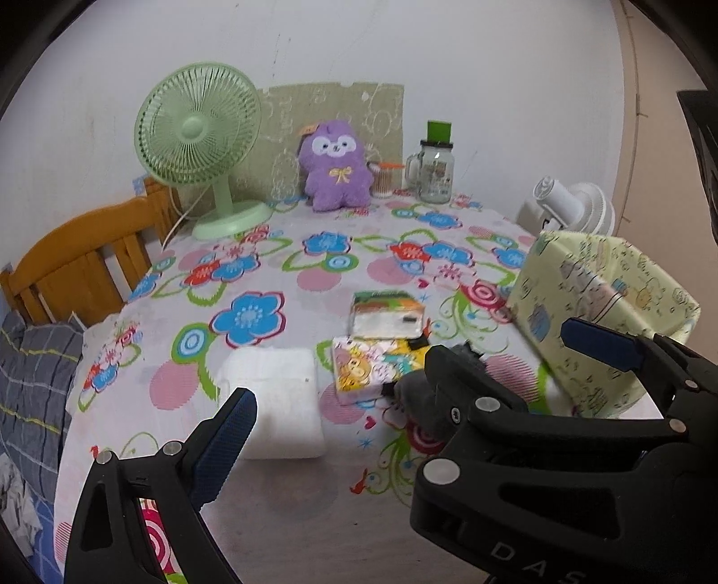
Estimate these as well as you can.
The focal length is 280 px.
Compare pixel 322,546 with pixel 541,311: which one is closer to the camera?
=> Pixel 322,546
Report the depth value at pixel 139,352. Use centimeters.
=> Around 22.7 cm
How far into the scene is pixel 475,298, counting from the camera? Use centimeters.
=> Around 29.0 cm
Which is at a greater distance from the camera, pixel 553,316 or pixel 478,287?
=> Pixel 478,287
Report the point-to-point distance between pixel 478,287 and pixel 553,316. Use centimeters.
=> Around 12.1 cm
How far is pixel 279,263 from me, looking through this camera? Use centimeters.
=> Around 35.7 cm
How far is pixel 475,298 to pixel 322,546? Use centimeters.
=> Around 27.4 cm
